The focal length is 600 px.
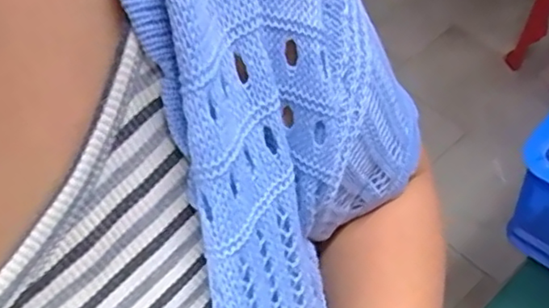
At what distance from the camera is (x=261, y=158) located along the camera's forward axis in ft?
0.644

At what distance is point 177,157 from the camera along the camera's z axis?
18.7cm

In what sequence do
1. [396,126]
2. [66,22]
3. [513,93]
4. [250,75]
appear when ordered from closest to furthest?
[66,22], [250,75], [396,126], [513,93]

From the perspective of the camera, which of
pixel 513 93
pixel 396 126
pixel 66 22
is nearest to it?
pixel 66 22

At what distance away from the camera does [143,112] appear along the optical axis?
0.594ft

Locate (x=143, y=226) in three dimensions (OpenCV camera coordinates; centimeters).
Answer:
(-3.8, 2.2, 18.3)

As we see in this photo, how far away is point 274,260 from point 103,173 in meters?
0.063

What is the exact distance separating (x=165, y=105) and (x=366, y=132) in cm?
11.0

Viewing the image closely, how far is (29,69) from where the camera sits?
6.27 inches

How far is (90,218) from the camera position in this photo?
0.568 feet

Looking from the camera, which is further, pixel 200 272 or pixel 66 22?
pixel 200 272

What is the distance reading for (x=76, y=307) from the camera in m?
0.175

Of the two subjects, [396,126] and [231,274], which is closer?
[231,274]

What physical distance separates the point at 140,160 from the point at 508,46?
1853 mm

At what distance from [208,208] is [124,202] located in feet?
0.078

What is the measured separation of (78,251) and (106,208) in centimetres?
1.4

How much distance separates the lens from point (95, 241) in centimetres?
17.5

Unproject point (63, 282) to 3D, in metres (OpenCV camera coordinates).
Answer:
(-0.057, 0.036, 0.171)

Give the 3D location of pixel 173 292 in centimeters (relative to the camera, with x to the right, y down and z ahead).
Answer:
(-3.1, 4.4, 19.2)

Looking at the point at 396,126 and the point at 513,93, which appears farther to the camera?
the point at 513,93

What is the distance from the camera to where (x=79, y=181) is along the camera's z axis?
168 millimetres

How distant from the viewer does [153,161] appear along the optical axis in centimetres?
18.4

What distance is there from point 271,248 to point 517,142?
5.631ft
